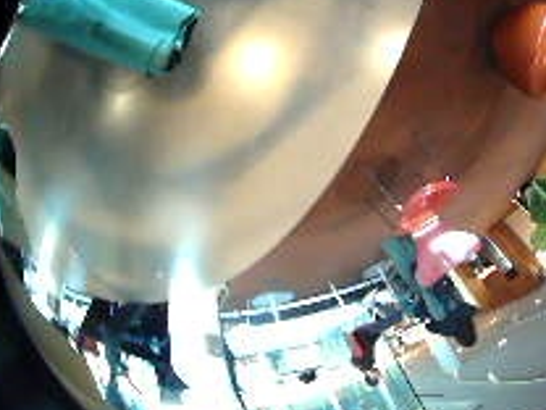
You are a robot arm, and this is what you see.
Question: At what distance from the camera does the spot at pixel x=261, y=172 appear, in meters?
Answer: 0.133 m

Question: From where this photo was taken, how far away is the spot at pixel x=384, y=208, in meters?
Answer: 1.588 m

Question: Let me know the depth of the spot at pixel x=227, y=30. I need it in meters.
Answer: 0.068 m

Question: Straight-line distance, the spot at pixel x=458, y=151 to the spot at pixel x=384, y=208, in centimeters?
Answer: 87.0 cm

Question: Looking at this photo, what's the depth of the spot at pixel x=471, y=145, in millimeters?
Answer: 1117 mm

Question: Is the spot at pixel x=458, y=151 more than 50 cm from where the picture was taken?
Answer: yep

